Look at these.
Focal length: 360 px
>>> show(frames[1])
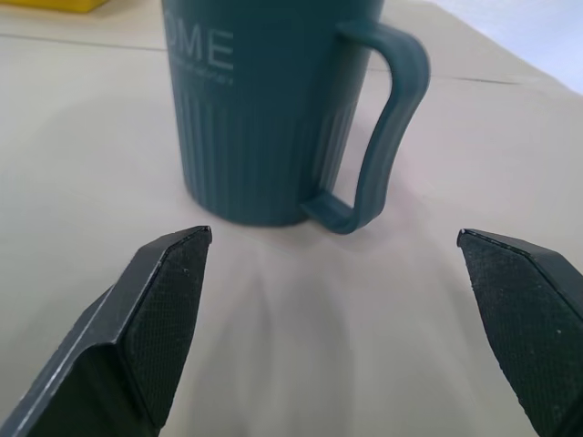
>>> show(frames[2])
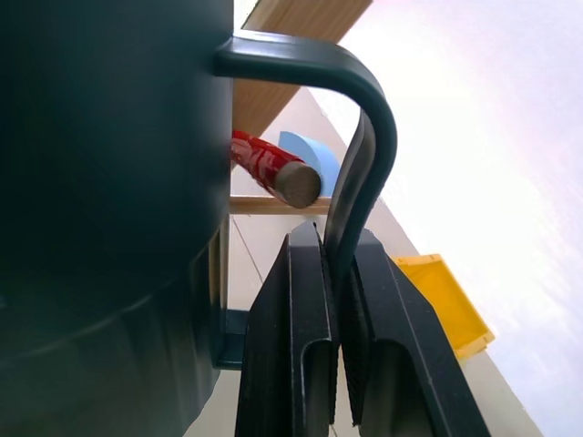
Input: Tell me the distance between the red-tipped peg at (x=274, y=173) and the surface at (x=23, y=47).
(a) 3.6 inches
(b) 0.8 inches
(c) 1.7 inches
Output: (c)
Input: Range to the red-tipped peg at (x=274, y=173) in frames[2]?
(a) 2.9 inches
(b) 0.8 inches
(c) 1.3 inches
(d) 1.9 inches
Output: (a)
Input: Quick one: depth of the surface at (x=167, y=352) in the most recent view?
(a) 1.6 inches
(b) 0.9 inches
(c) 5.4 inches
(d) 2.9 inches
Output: (d)
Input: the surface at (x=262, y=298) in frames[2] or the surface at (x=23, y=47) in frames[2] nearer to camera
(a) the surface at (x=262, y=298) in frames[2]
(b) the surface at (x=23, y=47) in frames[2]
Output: (b)
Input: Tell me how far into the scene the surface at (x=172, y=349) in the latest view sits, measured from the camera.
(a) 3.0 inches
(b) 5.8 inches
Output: (a)
